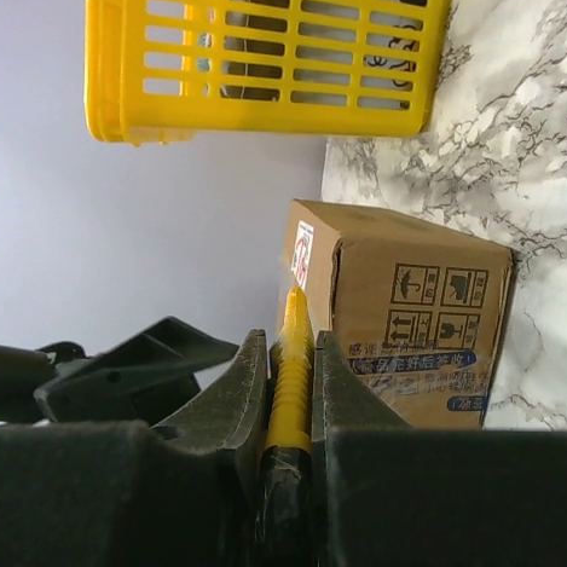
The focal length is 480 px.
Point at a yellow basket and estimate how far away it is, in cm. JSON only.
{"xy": [298, 59], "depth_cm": 33.1}
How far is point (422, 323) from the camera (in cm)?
23.5
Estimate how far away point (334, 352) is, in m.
0.121
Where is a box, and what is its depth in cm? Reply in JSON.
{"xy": [411, 291], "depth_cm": 23.0}
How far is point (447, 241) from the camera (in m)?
0.241
